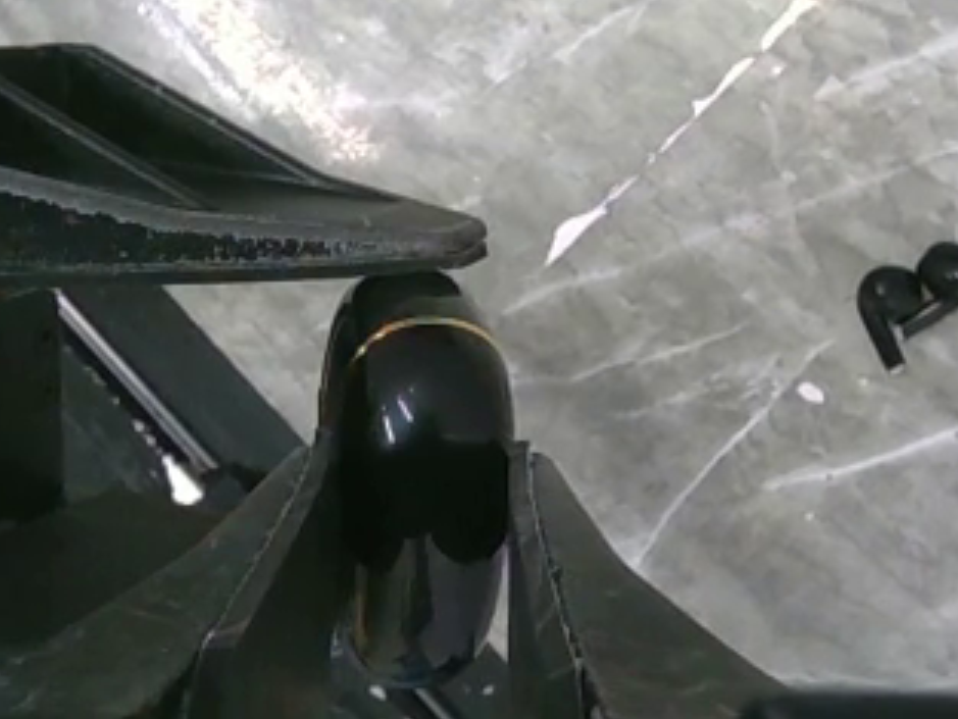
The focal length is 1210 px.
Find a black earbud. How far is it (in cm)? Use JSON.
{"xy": [901, 301], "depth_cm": 34.5}
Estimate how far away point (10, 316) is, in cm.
20.2
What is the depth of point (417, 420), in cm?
14.4
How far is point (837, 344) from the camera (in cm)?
35.9
